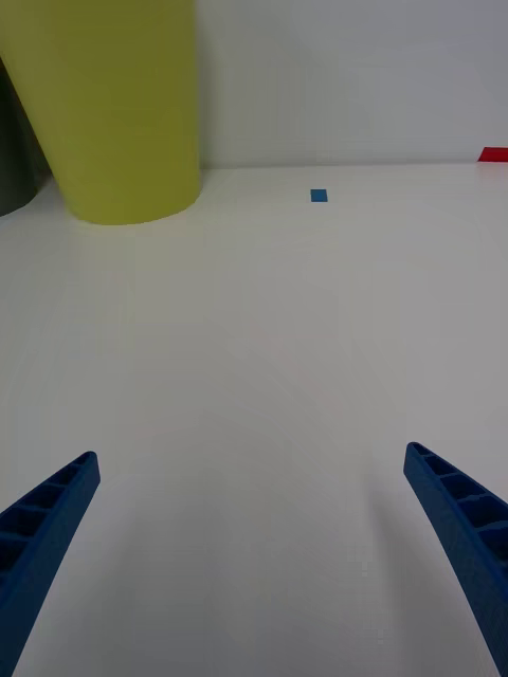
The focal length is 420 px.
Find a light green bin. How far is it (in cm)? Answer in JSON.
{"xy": [116, 106], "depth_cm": 36.6}
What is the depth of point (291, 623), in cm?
15.8
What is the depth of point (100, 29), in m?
0.324
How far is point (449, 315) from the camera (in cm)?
30.3
